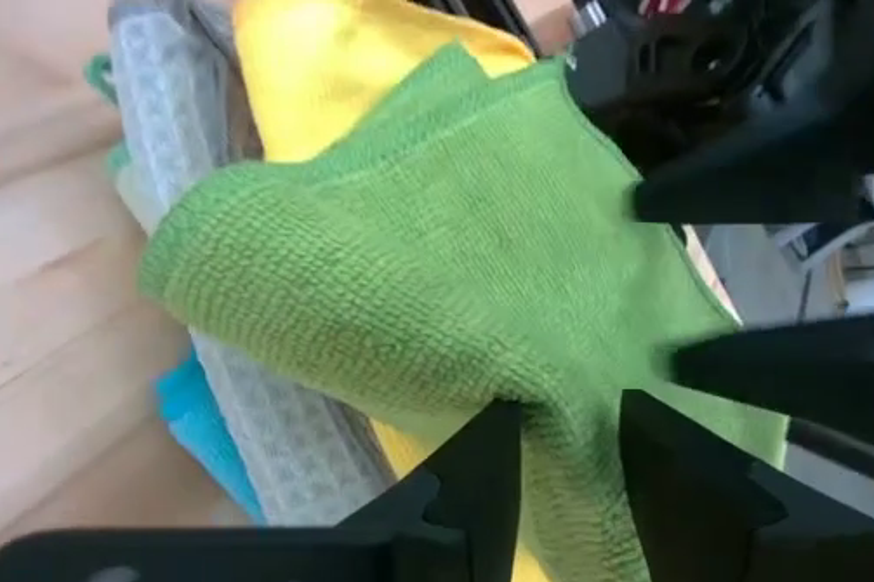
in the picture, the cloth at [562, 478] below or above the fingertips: below
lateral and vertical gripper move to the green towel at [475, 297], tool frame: left: 2 cm, then up: 2 cm
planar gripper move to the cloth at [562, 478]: left: 0 cm, then down: 1 cm
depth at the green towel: 11 cm
